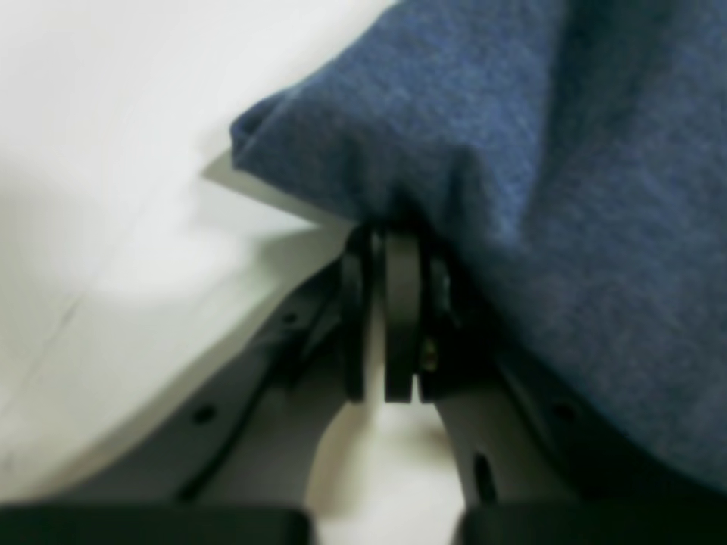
For the point at (390, 425) versus the point at (466, 48), the deeper object is the point at (390, 425).
From the viewpoint of this photo, the point at (287, 231) is 10.8cm away.
The camera depth at the point at (239, 328) is 10.9cm.
The camera is separated from the point at (120, 220) by 10.7cm.
The point at (526, 210) appears at a camera distance of 9.6cm.
